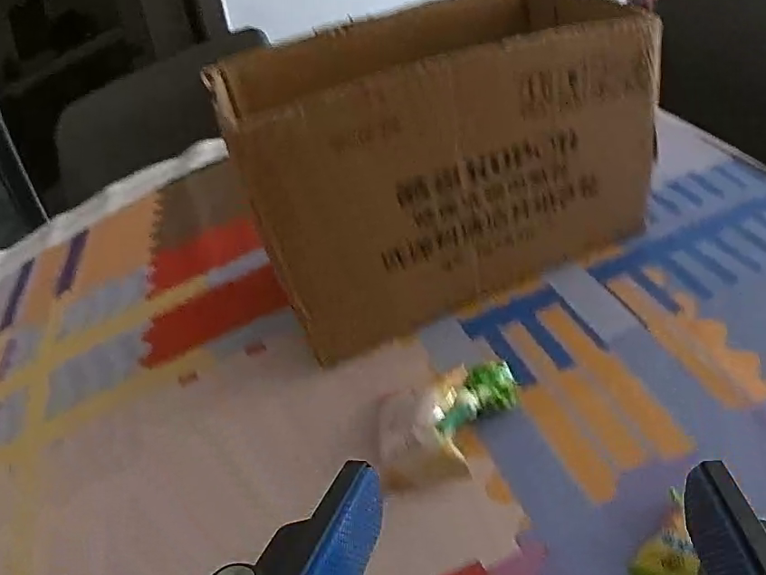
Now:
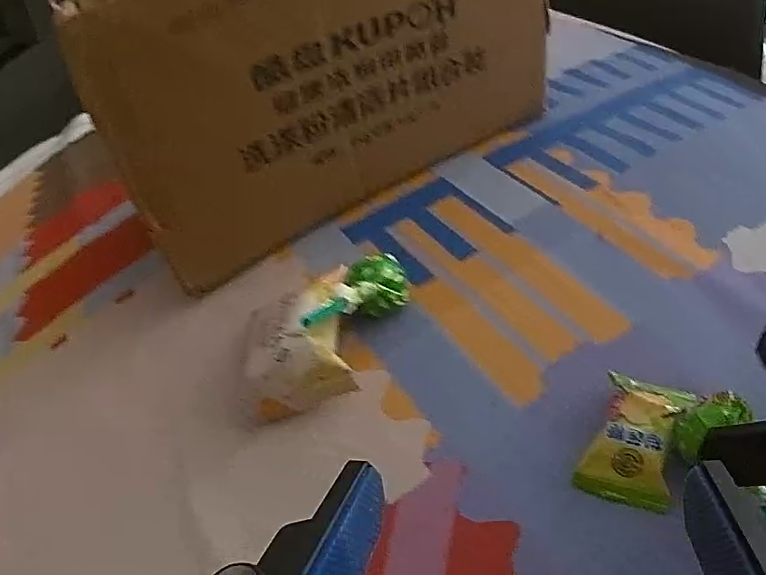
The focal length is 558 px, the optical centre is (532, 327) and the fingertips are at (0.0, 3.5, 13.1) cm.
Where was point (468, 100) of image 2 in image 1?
[579, 218]
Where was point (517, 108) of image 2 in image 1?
[621, 223]
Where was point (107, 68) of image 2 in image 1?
[269, 171]
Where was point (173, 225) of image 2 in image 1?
[315, 310]
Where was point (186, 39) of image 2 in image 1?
[343, 156]
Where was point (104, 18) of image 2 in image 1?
[269, 132]
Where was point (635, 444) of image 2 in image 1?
[681, 549]
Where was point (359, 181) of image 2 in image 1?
[479, 281]
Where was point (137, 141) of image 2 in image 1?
[292, 239]
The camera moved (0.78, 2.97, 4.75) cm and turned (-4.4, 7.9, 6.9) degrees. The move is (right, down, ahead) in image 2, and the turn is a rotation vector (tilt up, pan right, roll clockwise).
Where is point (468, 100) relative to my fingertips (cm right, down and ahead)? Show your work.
In image 1: (579, 218)
Lens distortion: too large to triangulate
Estimated depth ≈ 27.4 cm
Right of the camera ≈ -3.4 cm
Down from the camera ≈ -11.9 cm
From the fingertips = (right, down, depth) − fingertips = (-3.4, -11.9, 27.4) − (0.0, 3.5, 13.1) = (-3.4, -15.4, 14.3) cm
Between the fingers? no
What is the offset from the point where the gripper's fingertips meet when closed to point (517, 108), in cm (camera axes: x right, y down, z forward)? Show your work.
In image 1: (621, 223)
Lens distortion: too large to triangulate
Estimated depth ≈ 30.1 cm
Right of the camera ≈ -0.9 cm
Down from the camera ≈ -12.5 cm
From the fingertips = (right, down, depth) − fingertips = (-0.9, -12.5, 30.1) − (0.0, 3.5, 13.1) = (-0.9, -16.0, 17.0) cm
Between the fingers? no
